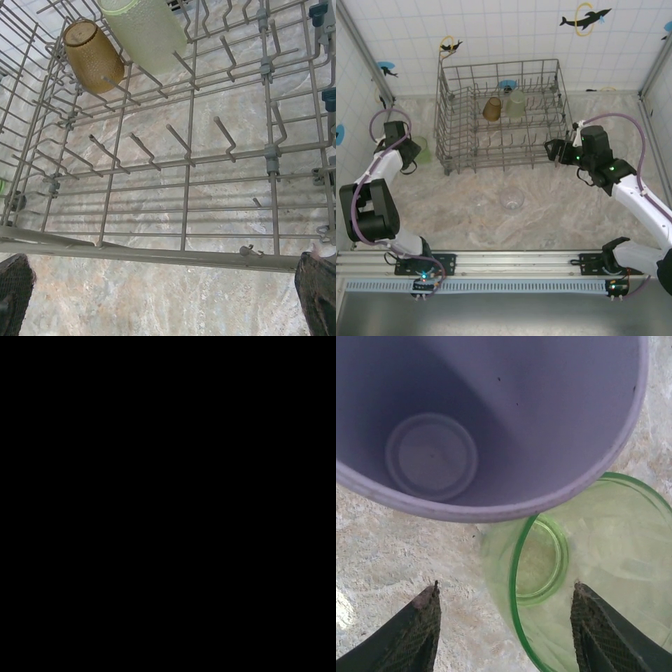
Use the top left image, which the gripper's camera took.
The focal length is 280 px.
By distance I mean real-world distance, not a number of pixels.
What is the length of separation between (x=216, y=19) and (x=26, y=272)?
1.467 feet

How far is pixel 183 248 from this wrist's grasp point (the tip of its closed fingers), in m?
0.187

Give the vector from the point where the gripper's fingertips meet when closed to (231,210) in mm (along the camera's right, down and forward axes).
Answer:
(70, 11, 206)

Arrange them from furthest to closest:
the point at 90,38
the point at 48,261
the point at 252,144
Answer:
1. the point at 48,261
2. the point at 90,38
3. the point at 252,144

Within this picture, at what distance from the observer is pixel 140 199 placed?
0.362 meters

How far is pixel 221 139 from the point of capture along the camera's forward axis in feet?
1.121

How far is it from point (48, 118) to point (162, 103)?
0.269 metres

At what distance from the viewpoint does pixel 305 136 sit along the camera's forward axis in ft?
0.971

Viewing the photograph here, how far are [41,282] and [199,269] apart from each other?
0.792ft

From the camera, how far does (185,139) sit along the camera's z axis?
1.204ft

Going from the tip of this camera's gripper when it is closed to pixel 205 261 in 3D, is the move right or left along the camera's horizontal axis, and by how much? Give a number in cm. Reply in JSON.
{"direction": "right", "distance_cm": 2.1}

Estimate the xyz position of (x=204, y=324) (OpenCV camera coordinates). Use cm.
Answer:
(3.6, 15.4, 26.8)

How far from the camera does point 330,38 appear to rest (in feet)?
0.800

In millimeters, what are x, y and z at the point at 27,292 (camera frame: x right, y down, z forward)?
(-48, 43, 91)

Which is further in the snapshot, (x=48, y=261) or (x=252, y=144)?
(x=48, y=261)

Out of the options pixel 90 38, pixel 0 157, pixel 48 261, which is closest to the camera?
pixel 90 38

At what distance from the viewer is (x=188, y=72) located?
41.2 cm

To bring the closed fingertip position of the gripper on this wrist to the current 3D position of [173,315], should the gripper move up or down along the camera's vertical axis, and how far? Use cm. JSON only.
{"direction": "down", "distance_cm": 12.0}

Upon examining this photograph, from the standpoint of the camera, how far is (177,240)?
0.316 metres

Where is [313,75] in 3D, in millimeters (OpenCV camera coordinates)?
(162, -103, 310)

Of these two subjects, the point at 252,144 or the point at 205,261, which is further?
the point at 252,144

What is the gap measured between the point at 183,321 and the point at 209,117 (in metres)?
0.242

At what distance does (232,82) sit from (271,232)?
0.201 meters

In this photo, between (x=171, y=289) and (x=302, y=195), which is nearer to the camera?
(x=302, y=195)

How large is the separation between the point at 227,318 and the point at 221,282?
0.033 metres

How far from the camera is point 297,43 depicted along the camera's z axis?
1.131ft

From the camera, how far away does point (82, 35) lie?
0.348m
